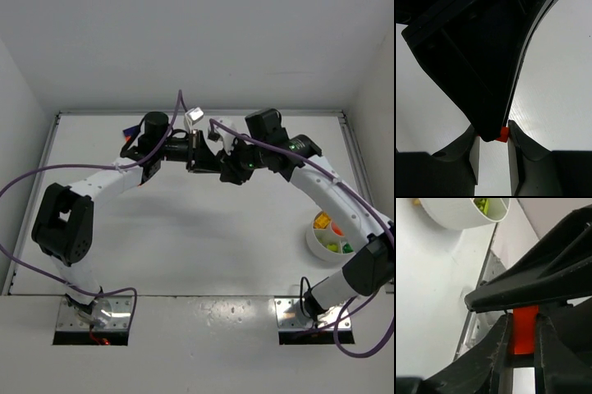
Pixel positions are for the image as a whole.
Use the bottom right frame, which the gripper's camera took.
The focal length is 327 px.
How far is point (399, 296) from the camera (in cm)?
41.6
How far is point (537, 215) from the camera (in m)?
0.822
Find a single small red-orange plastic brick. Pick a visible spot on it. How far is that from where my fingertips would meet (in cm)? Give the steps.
Where the fingertips would meet: at (524, 321), depth: about 14.9 cm
Single small red-orange plastic brick: at (525, 329), depth: about 14.5 cm
Forward = object depth - fingertip depth = 14.5 - 14.9 = -0.4 cm
Right of the fingertips: about 0.1 cm
Down from the fingertips: about 0.3 cm
Straight-line distance = sqrt(forward^2 + right^2 + down^2) = sqrt((-0.4)^2 + 0.1^2 + 0.3^2) = 0.5 cm
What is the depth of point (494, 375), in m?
0.080
